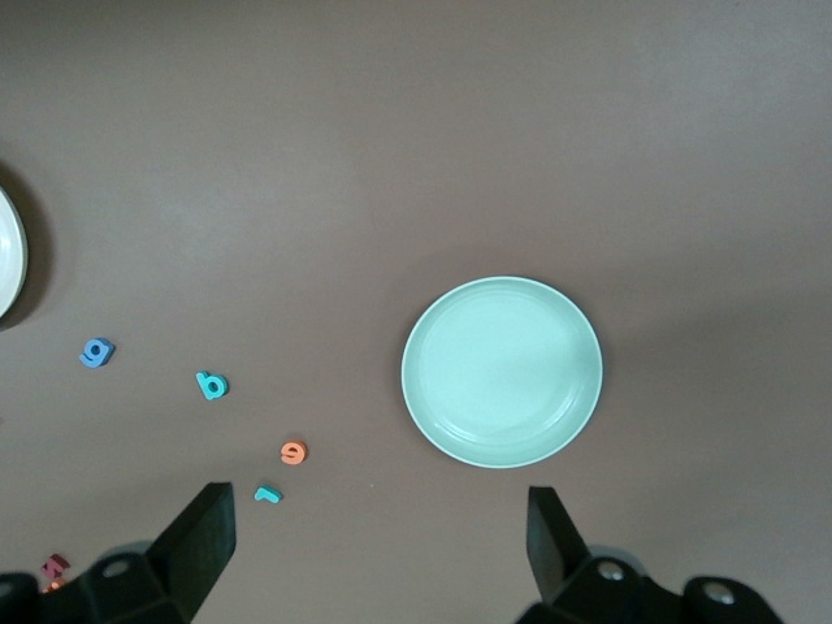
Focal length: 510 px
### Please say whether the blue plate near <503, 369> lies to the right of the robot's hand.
yes

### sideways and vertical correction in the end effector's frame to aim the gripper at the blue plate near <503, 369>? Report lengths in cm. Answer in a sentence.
The alignment correction needed for the blue plate near <503, 369> in gripper coordinates is 10.1 cm right and 3.9 cm down.

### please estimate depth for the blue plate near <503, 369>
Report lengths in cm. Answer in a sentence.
The blue plate near <503, 369> sits about 52.1 cm away.

